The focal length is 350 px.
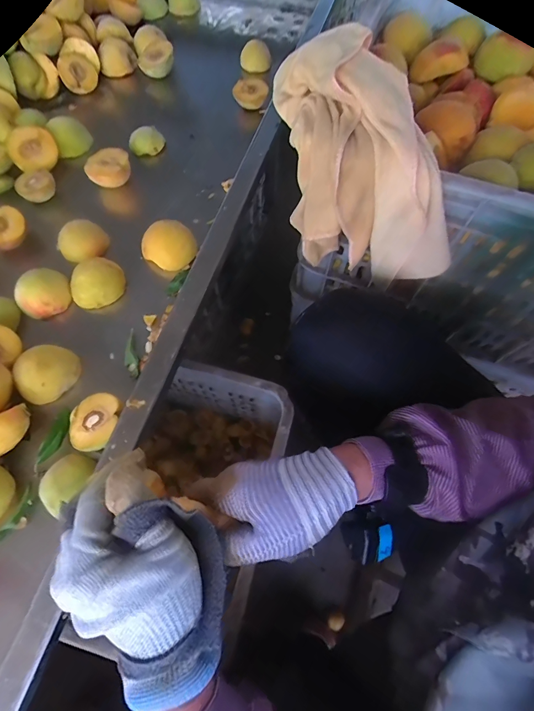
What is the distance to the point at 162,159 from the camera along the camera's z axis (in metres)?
0.546

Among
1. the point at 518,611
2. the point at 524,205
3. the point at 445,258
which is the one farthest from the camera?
the point at 445,258

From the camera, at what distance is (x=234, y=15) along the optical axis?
2.272 feet

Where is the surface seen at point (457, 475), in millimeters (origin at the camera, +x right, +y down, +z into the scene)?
(143, 90, 264)

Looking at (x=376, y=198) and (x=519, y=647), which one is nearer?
(x=519, y=647)

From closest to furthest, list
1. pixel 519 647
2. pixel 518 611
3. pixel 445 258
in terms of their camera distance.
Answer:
pixel 519 647, pixel 518 611, pixel 445 258

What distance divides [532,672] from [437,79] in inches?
25.21

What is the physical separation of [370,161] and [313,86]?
103 millimetres

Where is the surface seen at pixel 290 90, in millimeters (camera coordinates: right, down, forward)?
(25, -275, 366)

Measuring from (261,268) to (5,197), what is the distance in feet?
1.880

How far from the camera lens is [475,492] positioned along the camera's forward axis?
269 millimetres

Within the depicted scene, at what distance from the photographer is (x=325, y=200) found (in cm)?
35.8

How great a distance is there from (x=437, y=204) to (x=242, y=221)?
62.7cm

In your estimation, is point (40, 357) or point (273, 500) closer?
point (273, 500)

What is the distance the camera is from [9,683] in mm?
258

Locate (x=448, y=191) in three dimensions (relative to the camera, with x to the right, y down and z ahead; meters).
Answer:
(0.169, -0.153, 0.329)

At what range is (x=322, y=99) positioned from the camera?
1.113ft

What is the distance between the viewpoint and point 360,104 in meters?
0.322

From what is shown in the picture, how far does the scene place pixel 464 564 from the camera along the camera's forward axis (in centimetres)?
27.9

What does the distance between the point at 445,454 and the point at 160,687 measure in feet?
0.787

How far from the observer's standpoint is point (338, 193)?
13.48 inches

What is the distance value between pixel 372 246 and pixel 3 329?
1.377 feet
